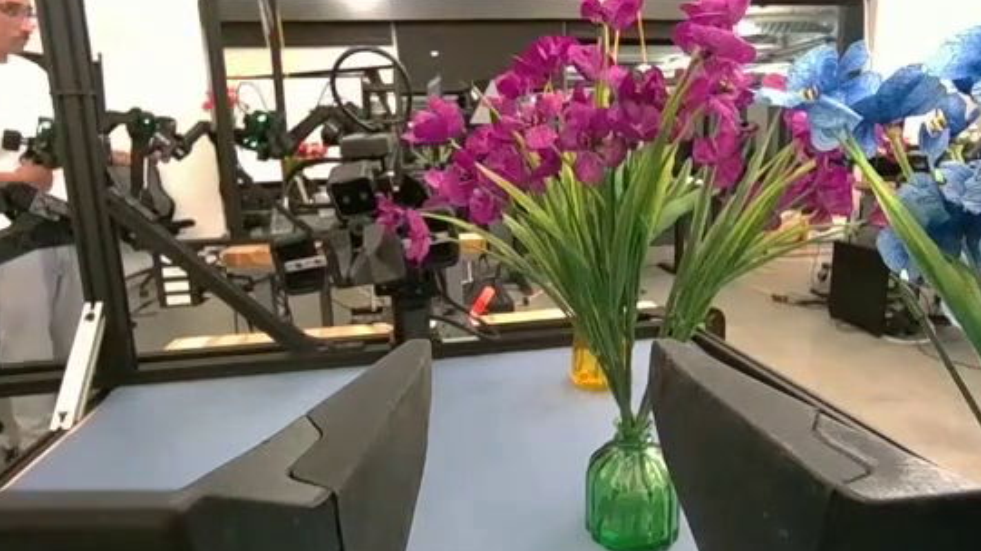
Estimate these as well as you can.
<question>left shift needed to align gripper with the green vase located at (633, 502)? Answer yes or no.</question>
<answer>No.</answer>
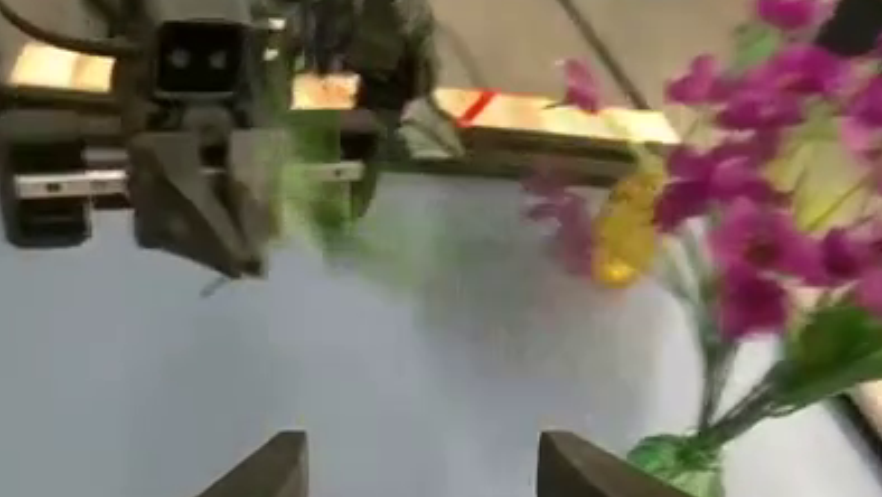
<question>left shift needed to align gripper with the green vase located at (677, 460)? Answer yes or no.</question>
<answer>No.</answer>
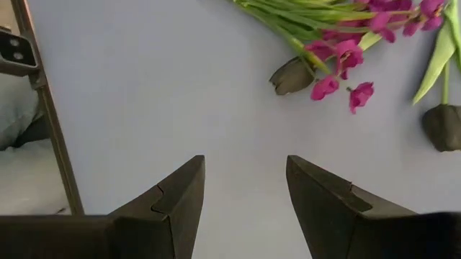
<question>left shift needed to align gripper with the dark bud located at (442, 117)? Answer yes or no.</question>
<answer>No.</answer>
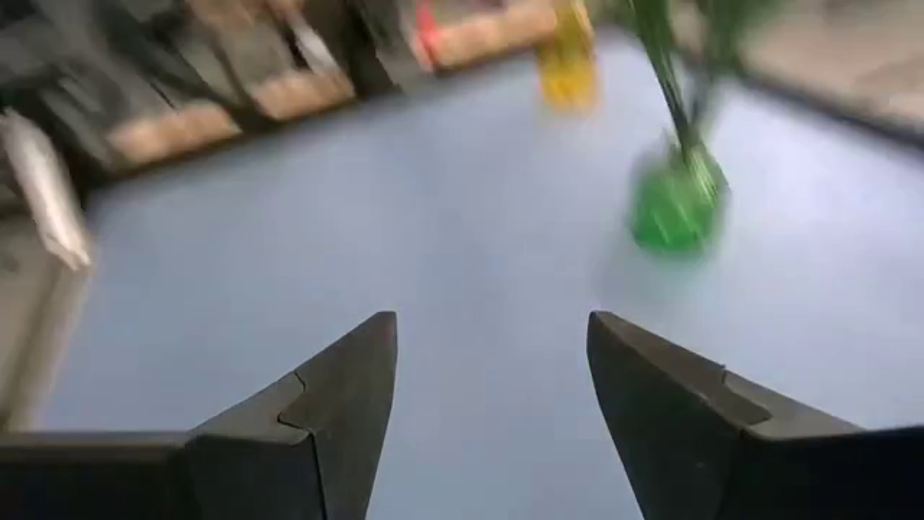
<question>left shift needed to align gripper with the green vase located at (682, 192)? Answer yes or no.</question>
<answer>No.</answer>
